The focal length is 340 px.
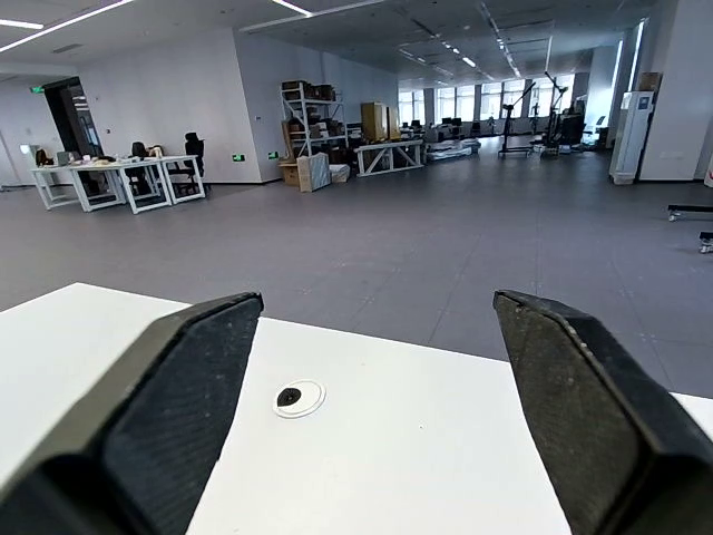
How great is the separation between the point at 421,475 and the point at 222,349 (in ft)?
0.892

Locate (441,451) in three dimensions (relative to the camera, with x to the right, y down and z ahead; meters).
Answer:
(0.064, 0.156, 0.311)

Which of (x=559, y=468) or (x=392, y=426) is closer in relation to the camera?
(x=559, y=468)

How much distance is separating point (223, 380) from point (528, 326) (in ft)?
0.241

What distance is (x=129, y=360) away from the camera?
63mm

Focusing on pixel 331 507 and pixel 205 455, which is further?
pixel 331 507

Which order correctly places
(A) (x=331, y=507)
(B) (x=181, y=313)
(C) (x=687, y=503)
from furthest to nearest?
1. (A) (x=331, y=507)
2. (B) (x=181, y=313)
3. (C) (x=687, y=503)

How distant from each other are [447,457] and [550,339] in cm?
27.6

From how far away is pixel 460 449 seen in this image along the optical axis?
311 millimetres

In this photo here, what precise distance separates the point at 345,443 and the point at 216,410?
0.915ft

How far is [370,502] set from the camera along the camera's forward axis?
27.4 centimetres

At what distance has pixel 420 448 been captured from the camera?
0.315 meters

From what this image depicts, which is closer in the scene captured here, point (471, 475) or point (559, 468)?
point (559, 468)

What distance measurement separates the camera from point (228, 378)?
0.082m

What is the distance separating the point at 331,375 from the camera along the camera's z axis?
0.413 m

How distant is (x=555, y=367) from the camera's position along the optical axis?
7.0cm

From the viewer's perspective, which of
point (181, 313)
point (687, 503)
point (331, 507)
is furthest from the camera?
point (331, 507)

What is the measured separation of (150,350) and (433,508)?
27.7 cm

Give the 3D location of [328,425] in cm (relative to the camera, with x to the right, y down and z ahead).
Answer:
(-4.4, 14.6, 34.6)

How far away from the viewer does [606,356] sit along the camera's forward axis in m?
0.061

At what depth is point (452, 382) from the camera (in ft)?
1.276

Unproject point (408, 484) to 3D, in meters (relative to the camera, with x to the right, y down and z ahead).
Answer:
(0.031, 0.170, 0.285)

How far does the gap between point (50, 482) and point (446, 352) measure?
16.37 inches
